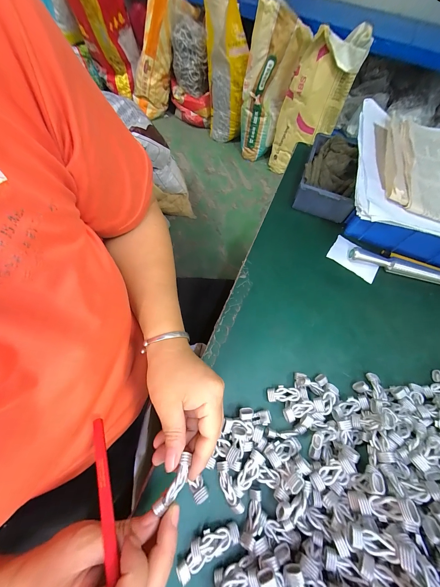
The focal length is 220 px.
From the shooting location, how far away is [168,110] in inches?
78.87

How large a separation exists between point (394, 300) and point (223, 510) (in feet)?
1.14

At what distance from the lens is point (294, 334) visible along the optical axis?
0.30 m

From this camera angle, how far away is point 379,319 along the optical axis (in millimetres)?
319

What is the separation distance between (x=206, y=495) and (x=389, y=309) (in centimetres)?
33.3

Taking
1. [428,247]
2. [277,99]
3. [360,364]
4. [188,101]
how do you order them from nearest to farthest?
[360,364] < [428,247] < [277,99] < [188,101]

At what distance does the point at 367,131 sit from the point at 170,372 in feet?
1.38

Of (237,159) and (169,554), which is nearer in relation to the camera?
(169,554)

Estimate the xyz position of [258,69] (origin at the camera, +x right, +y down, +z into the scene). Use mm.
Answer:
(195, -1144, 1148)

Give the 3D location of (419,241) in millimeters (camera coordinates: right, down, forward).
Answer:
(295, -76, 332)

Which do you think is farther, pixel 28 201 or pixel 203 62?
pixel 203 62

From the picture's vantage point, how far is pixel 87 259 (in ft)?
0.58

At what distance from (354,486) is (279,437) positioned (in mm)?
79

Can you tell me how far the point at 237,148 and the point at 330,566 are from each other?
190.5 cm

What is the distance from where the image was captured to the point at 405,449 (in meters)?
0.23

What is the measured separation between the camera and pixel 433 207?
0.27 metres

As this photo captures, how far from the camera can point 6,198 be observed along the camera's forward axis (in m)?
0.12

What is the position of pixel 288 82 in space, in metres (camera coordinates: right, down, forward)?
(0.334, -1.021, 1.086)

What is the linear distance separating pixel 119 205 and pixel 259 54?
1.45 m

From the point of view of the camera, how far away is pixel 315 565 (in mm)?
194

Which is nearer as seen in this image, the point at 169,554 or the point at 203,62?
the point at 169,554

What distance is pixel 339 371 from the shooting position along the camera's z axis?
0.953 ft

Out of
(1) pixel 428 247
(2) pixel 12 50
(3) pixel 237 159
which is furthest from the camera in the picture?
(3) pixel 237 159
